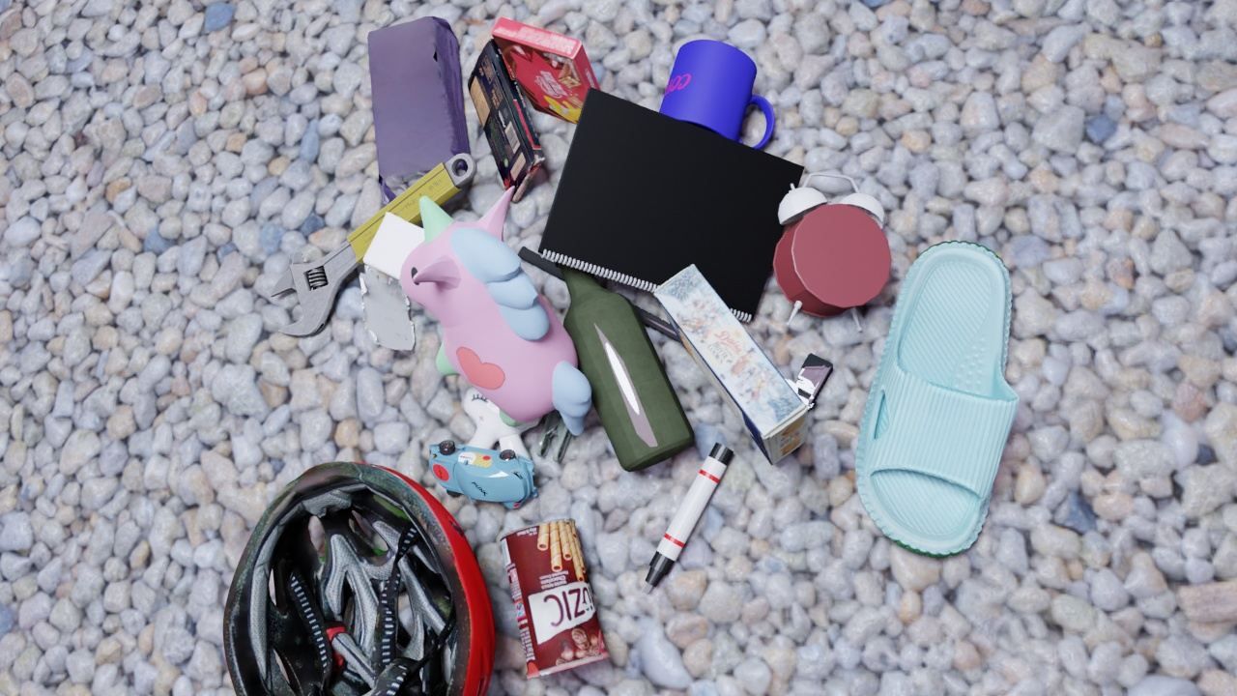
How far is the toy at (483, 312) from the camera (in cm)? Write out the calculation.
Edge pixels: (424, 197), (515, 425)
Actual size ≈ 20.4 cm
Size in pixels = sqrt((515 - 424)^2 + (425 - 197)^2) = 245 px
Focal length ≈ 890 px
Depth = focal length * actual size / size in pixels = 890 * 20.4 / 245 = 74.1 cm
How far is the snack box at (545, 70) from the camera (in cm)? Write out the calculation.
Edge pixels: (498, 47), (599, 86)
Actual size ≈ 10.5 cm
Size in pixels = sqrt((599 - 498)^2 + (86 - 47)^2) = 108 px
Depth = focal length * actual size / size in pixels = 890 * 10.5 / 108 = 86.5 cm
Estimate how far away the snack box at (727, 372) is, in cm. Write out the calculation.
Edge pixels: (672, 276), (799, 446)
Actual size ≈ 17.4 cm
Size in pixels = sqrt((799 - 672)^2 + (446 - 276)^2) = 212 px
Depth = focal length * actual size / size in pixels = 890 * 17.4 / 212 = 73.0 cm
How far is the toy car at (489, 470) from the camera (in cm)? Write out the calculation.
Edge pixels: (429, 465), (534, 482)
Actual size ≈ 9.8 cm
Size in pixels = sqrt((534 - 429)^2 + (482 - 465)^2) = 106 px
Depth = focal length * actual size / size in pixels = 890 * 9.8 / 106 = 82.3 cm
